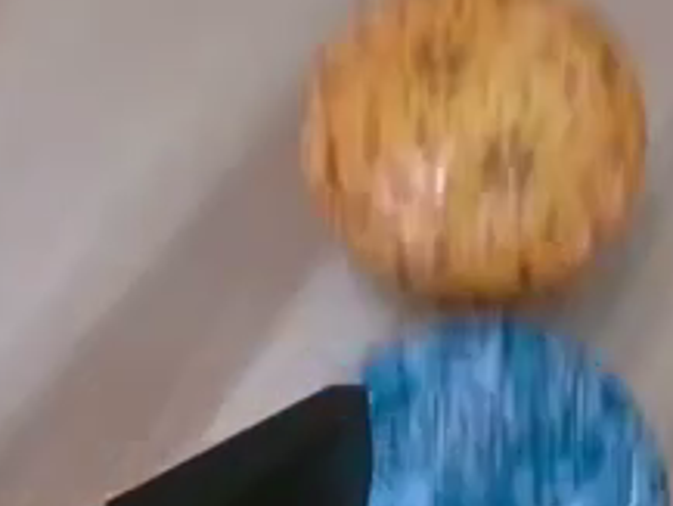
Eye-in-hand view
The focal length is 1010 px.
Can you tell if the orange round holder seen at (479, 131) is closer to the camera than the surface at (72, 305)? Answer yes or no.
yes
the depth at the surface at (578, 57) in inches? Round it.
6 inches
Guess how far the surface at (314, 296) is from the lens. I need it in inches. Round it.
8 inches
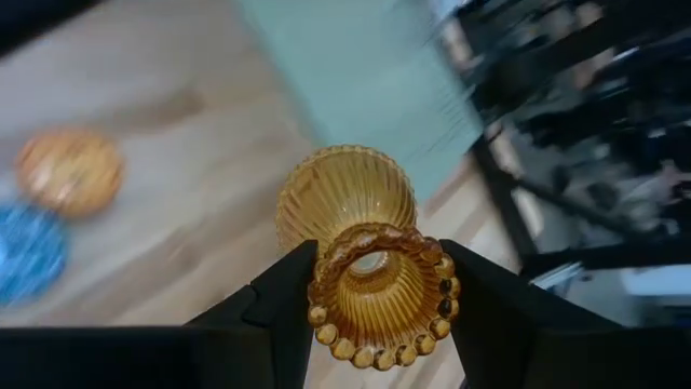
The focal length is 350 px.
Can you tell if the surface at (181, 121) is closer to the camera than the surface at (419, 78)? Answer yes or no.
yes
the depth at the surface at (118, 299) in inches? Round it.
11 inches
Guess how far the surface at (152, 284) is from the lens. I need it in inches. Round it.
11 inches
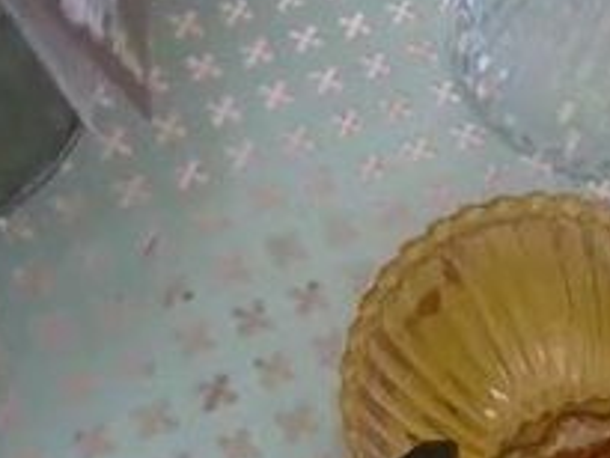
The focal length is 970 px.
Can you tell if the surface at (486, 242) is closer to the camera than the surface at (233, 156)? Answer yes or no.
yes
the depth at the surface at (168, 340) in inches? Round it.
7 inches
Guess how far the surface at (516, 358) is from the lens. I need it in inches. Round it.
5 inches
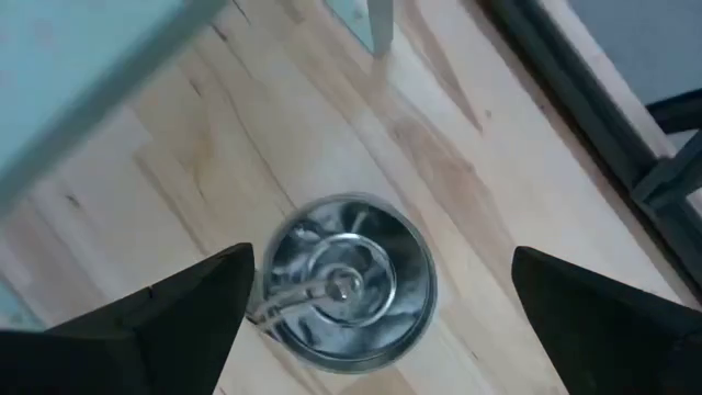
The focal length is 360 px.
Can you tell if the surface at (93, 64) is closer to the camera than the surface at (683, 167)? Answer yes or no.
yes
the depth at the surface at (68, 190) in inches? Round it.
10 inches
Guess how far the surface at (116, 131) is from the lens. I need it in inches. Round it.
10 inches
